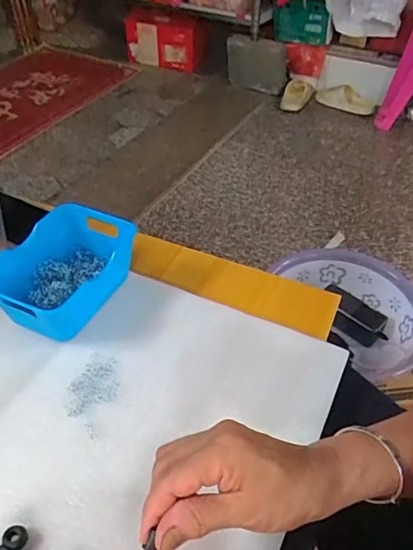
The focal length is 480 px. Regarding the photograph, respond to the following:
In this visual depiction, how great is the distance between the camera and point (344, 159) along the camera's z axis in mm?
1736

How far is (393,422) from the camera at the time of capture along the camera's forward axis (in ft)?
1.140

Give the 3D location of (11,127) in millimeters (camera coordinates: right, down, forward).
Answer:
(-744, -557, 1901)

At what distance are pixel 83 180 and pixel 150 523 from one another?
55.02 inches

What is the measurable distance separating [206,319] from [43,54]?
1932 mm

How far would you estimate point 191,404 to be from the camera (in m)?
0.449

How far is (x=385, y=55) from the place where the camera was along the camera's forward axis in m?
1.890

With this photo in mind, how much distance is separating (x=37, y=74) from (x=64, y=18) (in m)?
0.421

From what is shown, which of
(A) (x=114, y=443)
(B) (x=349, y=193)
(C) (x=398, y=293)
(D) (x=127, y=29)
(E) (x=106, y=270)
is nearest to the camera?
(A) (x=114, y=443)

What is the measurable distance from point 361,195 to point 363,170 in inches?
6.13

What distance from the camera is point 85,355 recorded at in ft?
1.606

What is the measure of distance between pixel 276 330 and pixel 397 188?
1264mm

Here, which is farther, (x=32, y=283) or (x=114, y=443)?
(x=32, y=283)

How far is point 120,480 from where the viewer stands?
0.394 meters

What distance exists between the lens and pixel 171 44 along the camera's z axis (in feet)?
7.058

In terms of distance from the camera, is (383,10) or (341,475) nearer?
(341,475)

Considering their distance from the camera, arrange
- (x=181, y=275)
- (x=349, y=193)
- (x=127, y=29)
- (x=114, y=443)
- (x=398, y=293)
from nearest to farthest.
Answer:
(x=114, y=443) → (x=181, y=275) → (x=398, y=293) → (x=349, y=193) → (x=127, y=29)

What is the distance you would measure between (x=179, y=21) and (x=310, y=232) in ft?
3.839

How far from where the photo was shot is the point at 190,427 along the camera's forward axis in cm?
43.0

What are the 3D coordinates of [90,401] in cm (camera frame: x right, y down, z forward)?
(-11.0, 12.1, 45.0)

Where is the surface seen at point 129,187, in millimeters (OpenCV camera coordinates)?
(-249, -280, 1584)

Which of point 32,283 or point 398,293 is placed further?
point 398,293

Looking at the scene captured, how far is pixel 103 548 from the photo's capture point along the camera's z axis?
35.5cm
